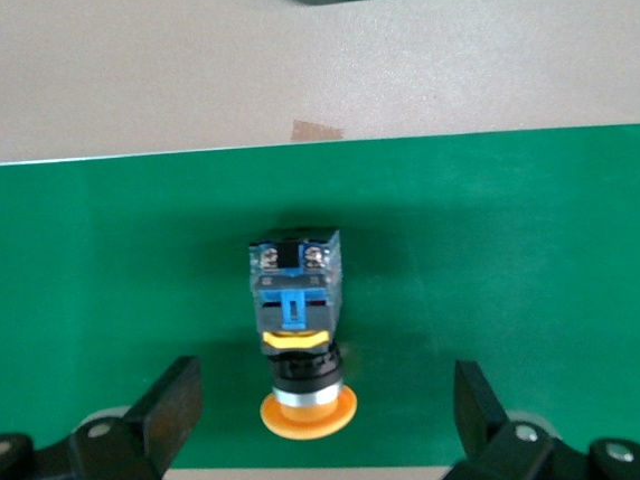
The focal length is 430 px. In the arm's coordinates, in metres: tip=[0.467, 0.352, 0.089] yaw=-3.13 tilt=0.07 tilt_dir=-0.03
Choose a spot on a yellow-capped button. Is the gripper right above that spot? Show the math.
Yellow-capped button: at (299, 323)
Spot straight below the gripper: (331, 370)
Offset right in the image ≈ -0.011 m
Offset up in the image ≈ 0.021 m
Image right, in the arm's axes = (cos(yaw), sin(yaw)) = (cos(-3.13), sin(-3.13)) = (-1.000, -0.012)
Image up, in the arm's axes = (-sin(yaw), cos(yaw)) = (0.012, -1.000)
Move = offset right × image right + offset up × image up = -0.011 × (-1.000, -0.012) + 0.021 × (0.012, -1.000) = (0.011, -0.021) m
New position = tip + move = (0.467, 0.352) + (0.011, -0.021) = (0.478, 0.331) m
Distance to move = √(0.011² + (-0.021)²) = 0.024 m
Lined up (within 0.02 m)? 0.024 ≥ 0.02, so no
